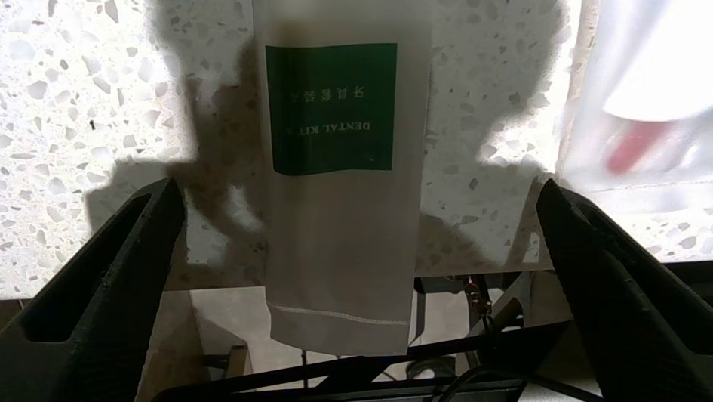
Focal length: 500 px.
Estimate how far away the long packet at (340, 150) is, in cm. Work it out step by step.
Real size ≈ 3.8 cm
Edges: (262, 150), (423, 150)
Size in the image = 423 - 262 = 161 px
Distance from the camera = focal length × real size / size in the image = 500 × 3.8 / 161 = 11.8 cm
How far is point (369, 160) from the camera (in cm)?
11.4
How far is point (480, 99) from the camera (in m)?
0.118
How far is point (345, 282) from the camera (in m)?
0.131
